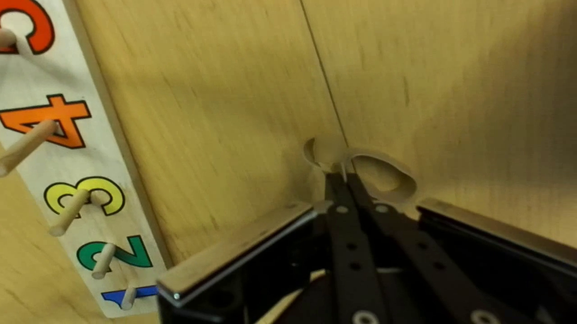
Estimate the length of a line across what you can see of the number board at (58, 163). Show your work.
Real size: about 5.9 cm
Endpoints: (21, 177), (124, 139)
Size in pixels = sqrt((124 - 21)^2 + (177 - 139)^2) = 110 px
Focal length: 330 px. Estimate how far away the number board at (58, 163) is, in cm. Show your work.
Depth = focal length * real size / size in pixels = 330 * 5.9 / 110 = 17.7 cm
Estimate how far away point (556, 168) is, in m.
0.22
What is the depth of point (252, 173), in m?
0.20
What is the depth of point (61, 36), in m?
0.14
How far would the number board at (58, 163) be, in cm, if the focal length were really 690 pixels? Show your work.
Depth = focal length * real size / size in pixels = 690 * 5.9 / 110 = 37.0 cm
